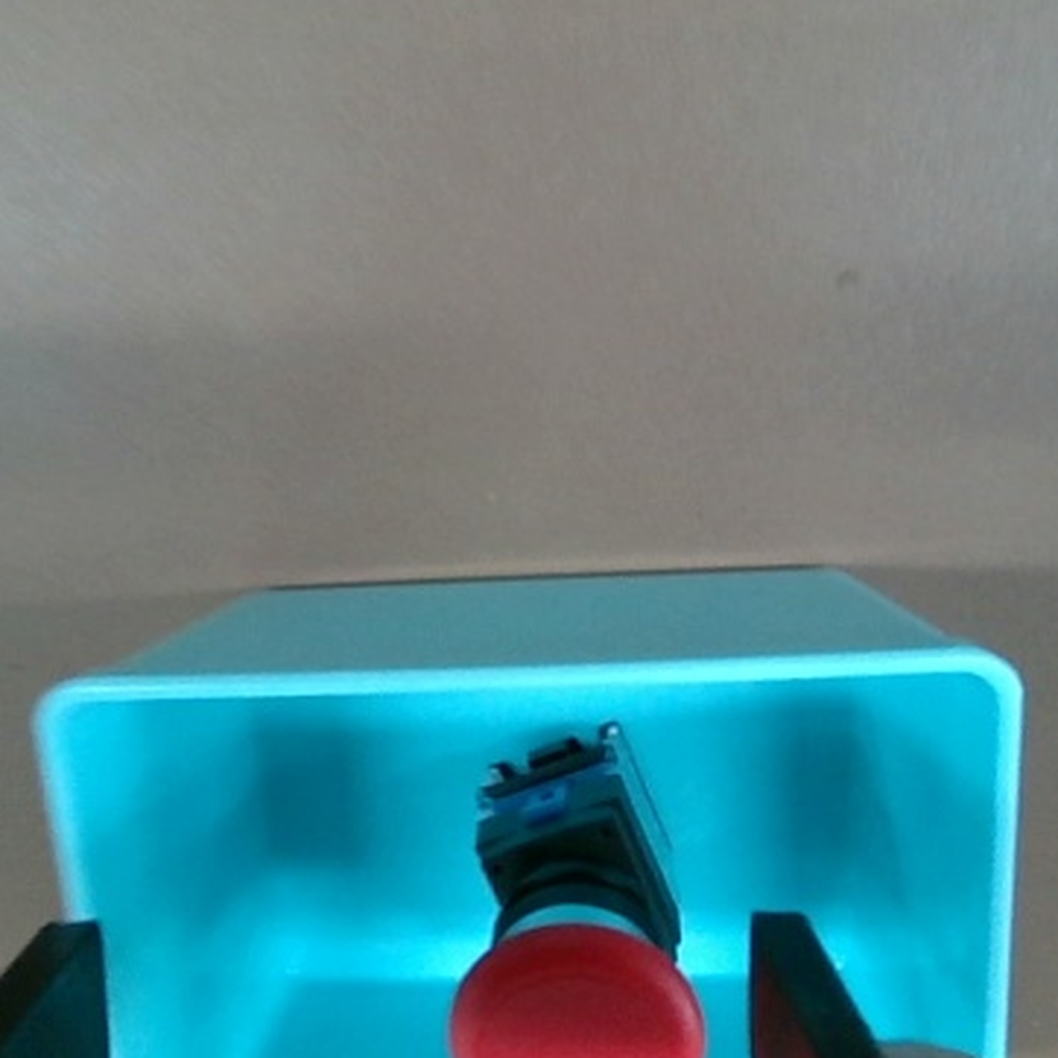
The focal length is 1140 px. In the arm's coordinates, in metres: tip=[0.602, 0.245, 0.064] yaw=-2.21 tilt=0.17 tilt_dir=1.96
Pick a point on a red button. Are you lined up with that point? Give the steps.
Red button: at (571, 1030)
Spot straight below the gripper: (484, 735)
Error right in the picture: about 0.020 m
Error up in the picture: about -0.011 m
Picture right, in the arm's axes = (cos(yaw), sin(yaw)) = (cos(-2.21), sin(-2.21)) = (-0.597, -0.803)
Picture up, in the arm's axes = (-sin(yaw), cos(yaw)) = (0.803, -0.597)
Move = error right * picture right + error up * picture up = 0.020 * (-0.597, -0.803) + (-0.011) * (0.803, -0.597) = (-0.021, -0.009) m
New position = tip + move = (0.602, 0.245) + (-0.021, -0.009) = (0.581, 0.236) m
Length of the move = sqrt((-0.021)^2 + (-0.009)^2) = 0.023 m
Lined up (within 0.02 m)? 0.023 >= 0.02, so no
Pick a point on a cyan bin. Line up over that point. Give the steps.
Cyan bin: at (971, 767)
Spot straight below the gripper: (484, 735)
Error right in the picture: about 0.079 m
Error up in the picture: about 0.023 m (measured in the arm's xy plane; from this camera angle, the point appears below the landing spot)
Picture right, in the arm's axes = (cos(yaw), sin(yaw)) = (cos(-2.21), sin(-2.21)) = (-0.597, -0.803)
Picture up, in the arm's axes = (-sin(yaw), cos(yaw)) = (0.803, -0.597)
Move = error right * picture right + error up * picture up = 0.079 * (-0.597, -0.803) + 0.023 * (0.803, -0.597) = (-0.029, -0.077) m
New position = tip + move = (0.602, 0.245) + (-0.029, -0.077) = (0.573, 0.168) m
Length of the move = sqrt((-0.029)^2 + (-0.077)^2) = 0.082 m
Lined up before the move (within 0.02 m)? 0.082 >= 0.02, so no
